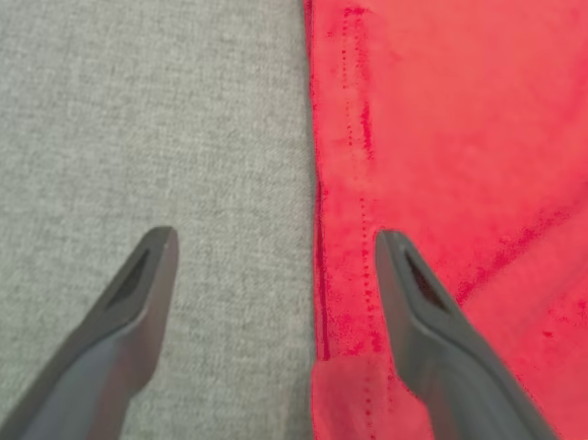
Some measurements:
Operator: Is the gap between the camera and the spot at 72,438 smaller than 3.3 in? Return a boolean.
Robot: true
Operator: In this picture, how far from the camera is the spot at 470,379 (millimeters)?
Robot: about 74 mm
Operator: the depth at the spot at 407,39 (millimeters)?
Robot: about 189 mm
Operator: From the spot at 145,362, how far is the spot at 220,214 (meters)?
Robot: about 0.060 m
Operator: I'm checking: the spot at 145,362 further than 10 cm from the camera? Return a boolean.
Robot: false
